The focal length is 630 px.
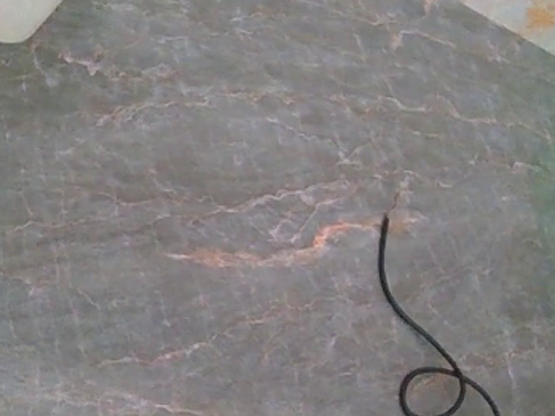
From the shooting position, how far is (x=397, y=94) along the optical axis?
475 mm

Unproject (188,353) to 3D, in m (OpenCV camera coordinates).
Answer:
(-0.044, 0.073, 0.308)

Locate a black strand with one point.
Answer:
[383, 265]

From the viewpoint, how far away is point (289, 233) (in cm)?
37.1

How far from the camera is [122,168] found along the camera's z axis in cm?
33.5

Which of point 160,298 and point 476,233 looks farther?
point 476,233

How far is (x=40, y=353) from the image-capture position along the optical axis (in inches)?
10.79

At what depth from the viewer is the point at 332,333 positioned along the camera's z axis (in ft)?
1.167

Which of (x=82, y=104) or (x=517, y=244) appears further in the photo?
(x=517, y=244)

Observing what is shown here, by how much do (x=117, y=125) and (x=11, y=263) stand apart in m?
0.099

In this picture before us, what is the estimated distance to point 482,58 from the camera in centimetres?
55.3

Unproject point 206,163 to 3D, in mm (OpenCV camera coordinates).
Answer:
(-41, -25, 364)

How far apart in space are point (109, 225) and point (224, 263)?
0.065 metres

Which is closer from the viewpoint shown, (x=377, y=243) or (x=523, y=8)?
(x=377, y=243)

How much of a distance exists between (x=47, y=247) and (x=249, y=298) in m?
0.108

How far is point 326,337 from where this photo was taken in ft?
1.157

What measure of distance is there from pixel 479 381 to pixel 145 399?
221mm

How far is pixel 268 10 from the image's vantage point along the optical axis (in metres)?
0.443
